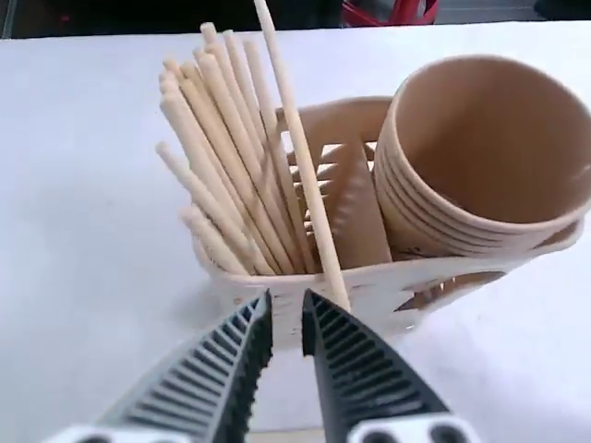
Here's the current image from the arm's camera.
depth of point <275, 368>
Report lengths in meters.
around 0.269 m

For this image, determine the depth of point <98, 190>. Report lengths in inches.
around 12.1 in

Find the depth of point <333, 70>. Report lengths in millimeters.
around 389 mm

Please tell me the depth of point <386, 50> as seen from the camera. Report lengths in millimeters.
around 409 mm

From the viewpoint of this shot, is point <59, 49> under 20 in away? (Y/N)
Y

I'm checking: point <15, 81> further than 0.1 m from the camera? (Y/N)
Y

